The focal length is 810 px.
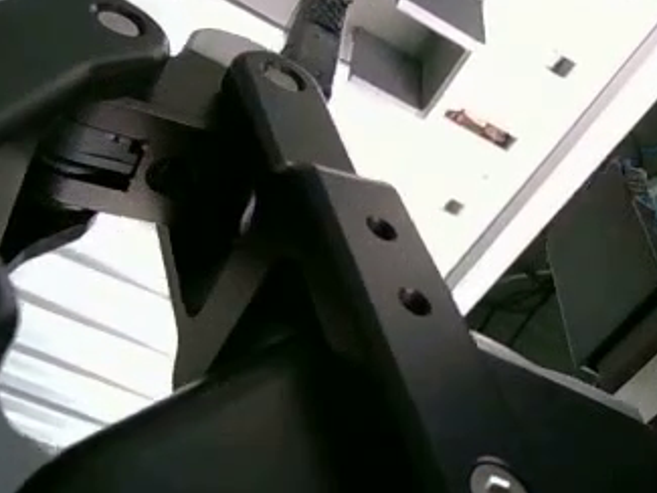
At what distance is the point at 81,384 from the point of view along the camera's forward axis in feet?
1.503

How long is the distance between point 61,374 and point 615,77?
327 mm

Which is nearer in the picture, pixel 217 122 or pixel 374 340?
pixel 374 340

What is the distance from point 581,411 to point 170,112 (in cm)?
6.4

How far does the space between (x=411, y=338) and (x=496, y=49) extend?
251 millimetres

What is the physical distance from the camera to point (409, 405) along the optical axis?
0.072 meters

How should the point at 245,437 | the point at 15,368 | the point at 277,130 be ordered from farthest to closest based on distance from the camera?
1. the point at 15,368
2. the point at 277,130
3. the point at 245,437

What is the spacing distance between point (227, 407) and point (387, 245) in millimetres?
27

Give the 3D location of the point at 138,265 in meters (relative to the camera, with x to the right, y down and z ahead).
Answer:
(-0.091, 0.010, 0.398)

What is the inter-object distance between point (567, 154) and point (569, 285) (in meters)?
0.202

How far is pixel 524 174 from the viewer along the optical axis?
343 millimetres

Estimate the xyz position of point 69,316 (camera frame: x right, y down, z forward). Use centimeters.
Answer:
(-13.2, 3.6, 42.4)

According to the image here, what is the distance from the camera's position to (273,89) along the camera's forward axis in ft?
0.365

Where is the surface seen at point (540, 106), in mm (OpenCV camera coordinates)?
(87, -57, 322)

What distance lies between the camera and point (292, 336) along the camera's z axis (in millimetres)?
87

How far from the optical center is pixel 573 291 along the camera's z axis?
0.466 ft

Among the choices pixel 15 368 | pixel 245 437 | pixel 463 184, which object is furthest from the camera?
pixel 15 368

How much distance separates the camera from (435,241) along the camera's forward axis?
1.215ft

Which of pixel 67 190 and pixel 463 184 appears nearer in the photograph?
pixel 67 190

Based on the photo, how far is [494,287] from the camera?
143.6 cm

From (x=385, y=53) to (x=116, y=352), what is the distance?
0.231 metres

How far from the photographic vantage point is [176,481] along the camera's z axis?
0.215 ft

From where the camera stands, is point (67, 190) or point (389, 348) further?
point (67, 190)
